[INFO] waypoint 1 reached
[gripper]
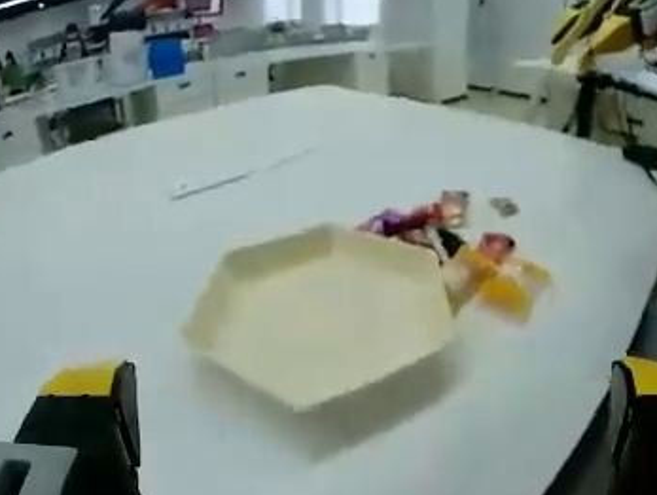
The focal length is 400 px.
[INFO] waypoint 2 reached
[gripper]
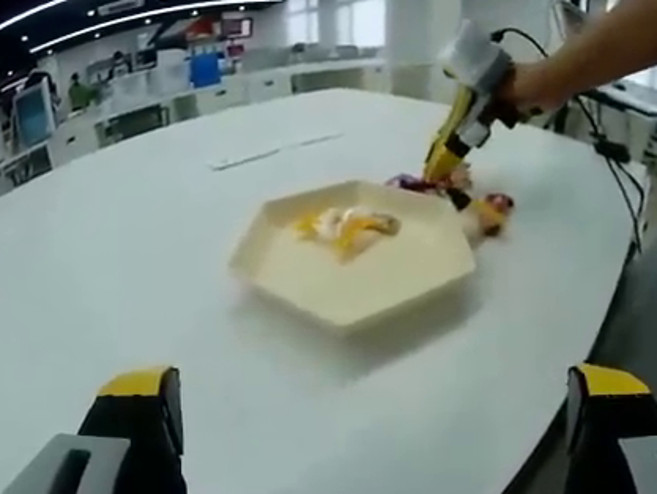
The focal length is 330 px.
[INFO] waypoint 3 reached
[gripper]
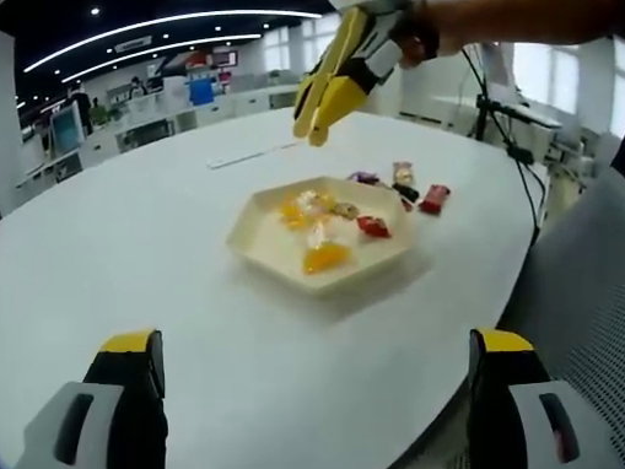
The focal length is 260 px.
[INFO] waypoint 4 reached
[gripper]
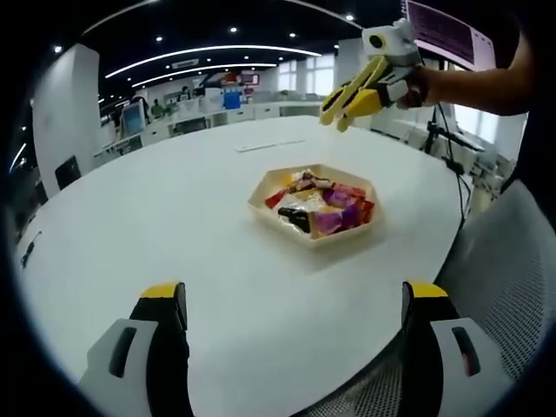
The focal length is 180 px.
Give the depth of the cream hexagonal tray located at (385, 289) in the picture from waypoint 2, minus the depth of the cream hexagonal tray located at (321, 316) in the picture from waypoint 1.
-0.07 meters
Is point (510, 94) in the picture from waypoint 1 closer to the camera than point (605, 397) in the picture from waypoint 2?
no
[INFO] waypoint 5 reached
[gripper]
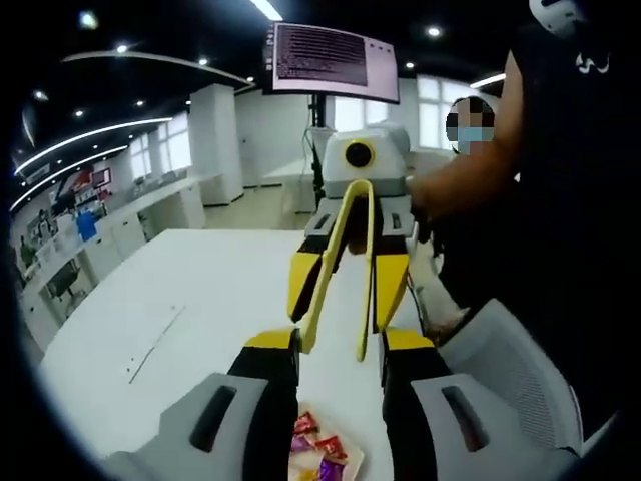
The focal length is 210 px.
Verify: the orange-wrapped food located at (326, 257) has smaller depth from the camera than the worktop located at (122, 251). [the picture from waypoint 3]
yes
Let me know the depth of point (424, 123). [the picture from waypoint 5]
3.70 meters
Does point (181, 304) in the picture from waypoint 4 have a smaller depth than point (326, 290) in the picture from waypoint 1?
yes
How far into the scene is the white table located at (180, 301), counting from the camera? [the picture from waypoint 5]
0.46 meters
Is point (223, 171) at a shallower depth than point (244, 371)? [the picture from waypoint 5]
no
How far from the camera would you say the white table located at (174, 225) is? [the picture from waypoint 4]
0.26 meters
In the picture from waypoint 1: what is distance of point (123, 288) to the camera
0.39 meters
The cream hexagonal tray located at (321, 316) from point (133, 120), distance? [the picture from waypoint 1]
3.03 meters
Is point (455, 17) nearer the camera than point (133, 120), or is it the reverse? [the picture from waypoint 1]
point (133, 120)
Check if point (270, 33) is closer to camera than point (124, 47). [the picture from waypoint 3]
no
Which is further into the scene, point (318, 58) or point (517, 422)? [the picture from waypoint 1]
point (318, 58)
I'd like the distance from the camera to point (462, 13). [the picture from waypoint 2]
3.78 meters
